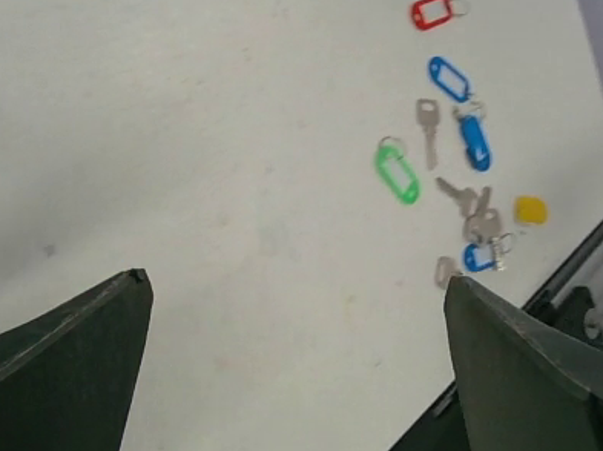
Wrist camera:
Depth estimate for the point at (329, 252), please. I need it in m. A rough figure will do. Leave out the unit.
0.38

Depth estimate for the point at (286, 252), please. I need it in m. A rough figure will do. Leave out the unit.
0.36

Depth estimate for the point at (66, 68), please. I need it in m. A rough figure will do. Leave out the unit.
0.29

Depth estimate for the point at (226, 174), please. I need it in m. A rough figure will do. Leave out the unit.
0.34

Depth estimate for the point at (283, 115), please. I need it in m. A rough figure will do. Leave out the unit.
0.37

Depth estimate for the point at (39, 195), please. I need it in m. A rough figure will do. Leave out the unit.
0.28

